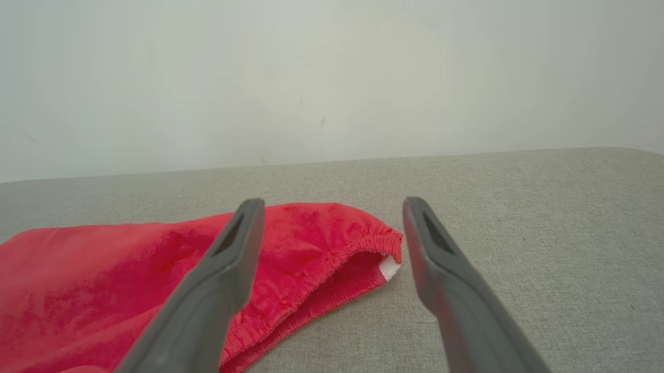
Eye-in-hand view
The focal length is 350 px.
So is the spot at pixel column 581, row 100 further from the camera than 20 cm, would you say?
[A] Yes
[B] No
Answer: A
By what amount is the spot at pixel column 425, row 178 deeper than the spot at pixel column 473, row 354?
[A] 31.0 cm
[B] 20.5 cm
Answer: A
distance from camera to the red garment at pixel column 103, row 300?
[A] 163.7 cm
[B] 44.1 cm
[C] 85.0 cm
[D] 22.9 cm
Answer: D
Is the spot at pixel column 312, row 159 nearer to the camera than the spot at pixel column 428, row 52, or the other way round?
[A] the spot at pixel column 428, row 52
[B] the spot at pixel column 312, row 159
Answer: A
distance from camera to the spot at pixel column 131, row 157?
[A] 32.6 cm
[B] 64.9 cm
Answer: B
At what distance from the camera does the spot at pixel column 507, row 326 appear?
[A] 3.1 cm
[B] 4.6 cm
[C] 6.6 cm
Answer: C
